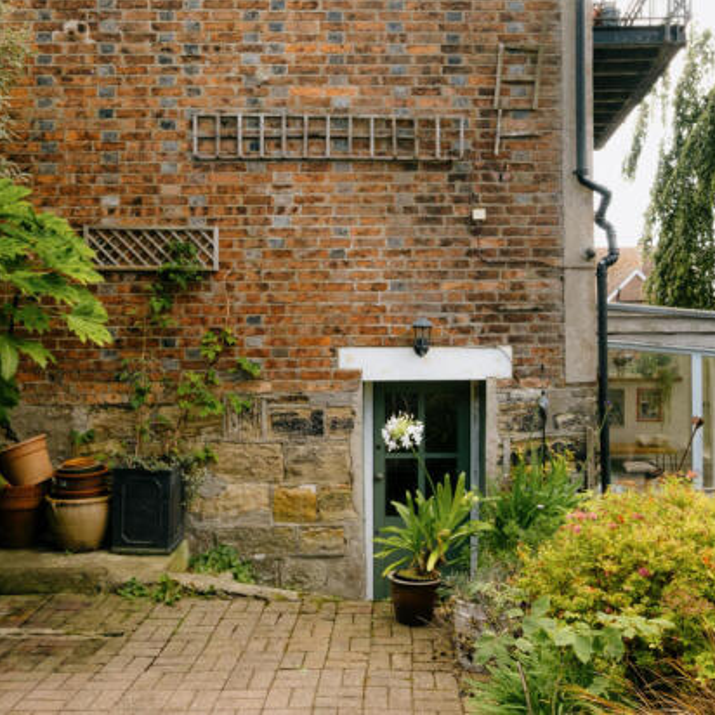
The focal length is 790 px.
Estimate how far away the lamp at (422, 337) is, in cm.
521.9
